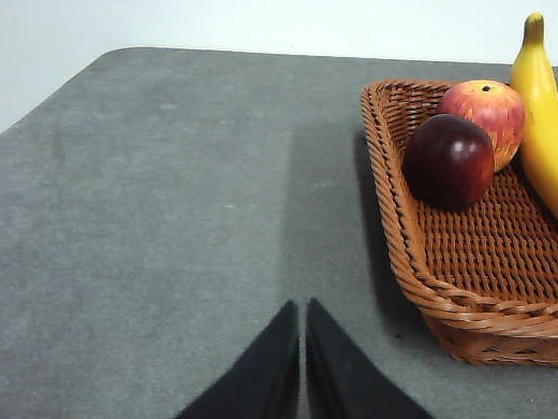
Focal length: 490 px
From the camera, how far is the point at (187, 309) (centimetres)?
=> 28.1
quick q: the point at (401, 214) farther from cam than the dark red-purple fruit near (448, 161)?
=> No
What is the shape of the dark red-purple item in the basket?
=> The dark red-purple item is roughly round.
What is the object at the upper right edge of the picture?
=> A yellow banana
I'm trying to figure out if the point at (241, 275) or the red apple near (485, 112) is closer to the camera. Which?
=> point at (241, 275)
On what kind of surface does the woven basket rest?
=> A flat, dark grey surface
